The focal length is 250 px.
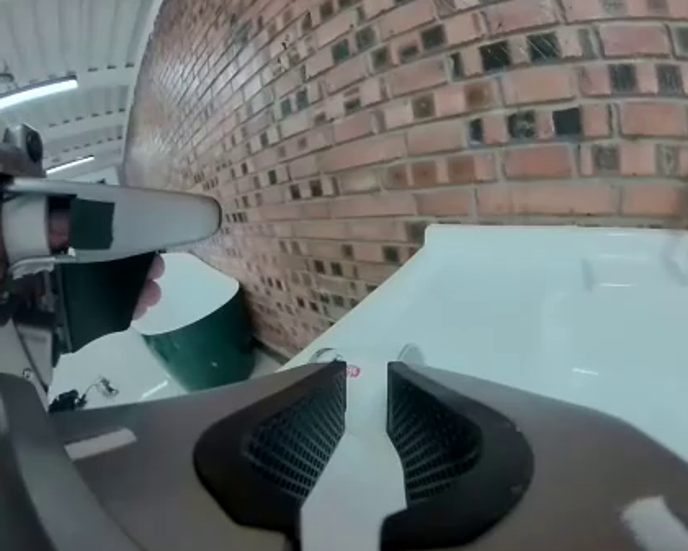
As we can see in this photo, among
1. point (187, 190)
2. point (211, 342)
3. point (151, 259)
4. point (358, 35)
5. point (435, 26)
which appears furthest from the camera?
point (187, 190)

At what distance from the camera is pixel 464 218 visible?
16.63 inches

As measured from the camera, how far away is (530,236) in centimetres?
33.8

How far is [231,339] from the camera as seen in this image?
4.054 feet

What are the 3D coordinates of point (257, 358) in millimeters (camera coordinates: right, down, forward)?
(-533, 518, 1472)

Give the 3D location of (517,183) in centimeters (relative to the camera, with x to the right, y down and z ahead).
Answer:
(28.9, -14.7, 33.3)

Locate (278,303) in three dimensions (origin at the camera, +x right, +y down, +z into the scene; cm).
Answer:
(-29.7, 12.9, 111.3)

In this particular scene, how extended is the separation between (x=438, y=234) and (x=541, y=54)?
358mm

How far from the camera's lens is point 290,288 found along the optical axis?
98.1cm

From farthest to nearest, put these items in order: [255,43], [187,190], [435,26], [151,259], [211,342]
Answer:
[187,190]
[211,342]
[255,43]
[435,26]
[151,259]

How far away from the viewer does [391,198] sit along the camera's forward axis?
1.666 feet

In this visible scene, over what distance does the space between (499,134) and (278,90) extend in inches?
23.39

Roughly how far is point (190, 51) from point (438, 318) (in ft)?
4.957

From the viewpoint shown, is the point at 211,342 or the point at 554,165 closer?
the point at 554,165

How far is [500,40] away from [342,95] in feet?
1.121

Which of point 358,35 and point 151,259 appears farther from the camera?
point 358,35

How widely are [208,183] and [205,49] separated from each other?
0.632 meters

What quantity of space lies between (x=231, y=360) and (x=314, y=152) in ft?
3.818

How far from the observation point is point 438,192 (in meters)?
0.431

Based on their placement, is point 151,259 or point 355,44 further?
point 355,44

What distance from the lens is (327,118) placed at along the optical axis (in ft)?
1.691

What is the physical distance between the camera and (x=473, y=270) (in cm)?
35.8

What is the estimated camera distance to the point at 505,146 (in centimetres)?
31.6
